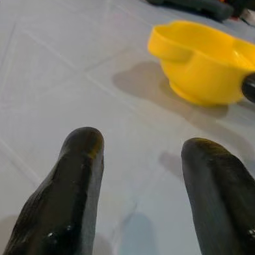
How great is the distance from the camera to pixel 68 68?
24.8 centimetres

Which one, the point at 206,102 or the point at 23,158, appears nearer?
the point at 23,158

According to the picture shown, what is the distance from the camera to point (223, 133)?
0.791 feet

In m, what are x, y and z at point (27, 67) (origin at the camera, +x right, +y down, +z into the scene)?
(-0.088, -0.053, 0.229)

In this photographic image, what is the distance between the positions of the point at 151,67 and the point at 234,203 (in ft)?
0.829

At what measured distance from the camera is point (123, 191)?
0.519 ft

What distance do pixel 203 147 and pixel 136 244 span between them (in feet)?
0.239

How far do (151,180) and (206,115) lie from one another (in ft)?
0.370

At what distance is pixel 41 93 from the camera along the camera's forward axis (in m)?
0.207

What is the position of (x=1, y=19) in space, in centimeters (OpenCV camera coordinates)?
(-14.0, -12.1, 28.9)

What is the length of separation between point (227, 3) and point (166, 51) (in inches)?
19.92

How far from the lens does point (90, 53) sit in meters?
0.286

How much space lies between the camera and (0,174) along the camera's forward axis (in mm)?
141

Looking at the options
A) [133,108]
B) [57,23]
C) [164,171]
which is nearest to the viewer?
[164,171]

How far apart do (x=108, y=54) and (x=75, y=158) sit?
0.780 ft

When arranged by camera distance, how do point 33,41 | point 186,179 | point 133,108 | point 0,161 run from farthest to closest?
point 33,41 → point 133,108 → point 0,161 → point 186,179

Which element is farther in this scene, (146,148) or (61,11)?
(61,11)

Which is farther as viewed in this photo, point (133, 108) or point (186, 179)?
point (133, 108)

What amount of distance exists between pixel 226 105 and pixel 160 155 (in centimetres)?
12.8

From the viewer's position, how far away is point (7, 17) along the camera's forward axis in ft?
0.971

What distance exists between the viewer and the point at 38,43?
0.269 m

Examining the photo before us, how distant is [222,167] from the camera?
0.248 feet

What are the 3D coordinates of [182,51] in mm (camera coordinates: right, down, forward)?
(45, -63, 218)
